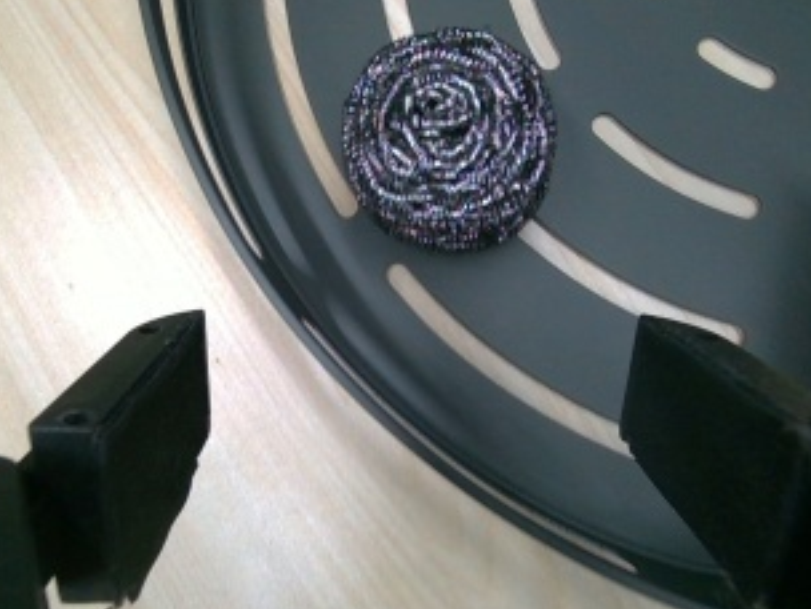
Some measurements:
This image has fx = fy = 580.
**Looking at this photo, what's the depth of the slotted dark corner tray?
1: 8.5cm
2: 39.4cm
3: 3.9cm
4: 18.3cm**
4: 18.3cm

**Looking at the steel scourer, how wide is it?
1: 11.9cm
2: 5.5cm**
2: 5.5cm

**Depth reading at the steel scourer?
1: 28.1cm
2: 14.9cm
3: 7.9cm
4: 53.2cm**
2: 14.9cm

